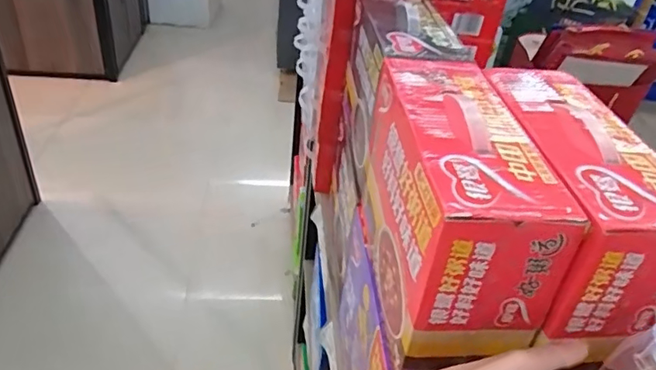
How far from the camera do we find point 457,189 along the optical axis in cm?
38.6

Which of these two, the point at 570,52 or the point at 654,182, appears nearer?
the point at 654,182

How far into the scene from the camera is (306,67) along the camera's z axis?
150.6 centimetres

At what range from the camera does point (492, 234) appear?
0.372 meters

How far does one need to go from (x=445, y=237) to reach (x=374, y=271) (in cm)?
22.6

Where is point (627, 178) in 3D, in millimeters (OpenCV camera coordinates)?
(247, -5, 431)

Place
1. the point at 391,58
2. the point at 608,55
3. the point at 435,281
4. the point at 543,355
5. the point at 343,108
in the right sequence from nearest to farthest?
1. the point at 543,355
2. the point at 435,281
3. the point at 391,58
4. the point at 343,108
5. the point at 608,55

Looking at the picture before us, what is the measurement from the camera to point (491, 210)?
0.373 metres

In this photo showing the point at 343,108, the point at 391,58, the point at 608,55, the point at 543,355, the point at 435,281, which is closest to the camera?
the point at 543,355

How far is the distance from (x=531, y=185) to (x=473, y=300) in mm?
101

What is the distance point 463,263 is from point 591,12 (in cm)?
143.6

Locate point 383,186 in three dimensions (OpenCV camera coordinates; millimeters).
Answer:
(58, 2, 552)

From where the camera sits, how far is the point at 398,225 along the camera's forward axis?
1.611 ft

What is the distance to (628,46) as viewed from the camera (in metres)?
1.126

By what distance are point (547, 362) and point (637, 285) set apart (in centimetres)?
11.4

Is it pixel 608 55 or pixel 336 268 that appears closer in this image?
pixel 336 268

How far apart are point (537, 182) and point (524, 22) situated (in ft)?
4.643

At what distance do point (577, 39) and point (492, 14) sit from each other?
42.0 cm

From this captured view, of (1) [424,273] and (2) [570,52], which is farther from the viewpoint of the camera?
(2) [570,52]

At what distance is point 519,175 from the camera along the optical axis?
1.364 feet

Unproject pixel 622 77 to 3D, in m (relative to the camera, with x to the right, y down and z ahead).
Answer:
(0.659, -0.239, 1.168)

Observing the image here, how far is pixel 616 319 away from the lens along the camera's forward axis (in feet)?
1.400

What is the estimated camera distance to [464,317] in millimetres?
423
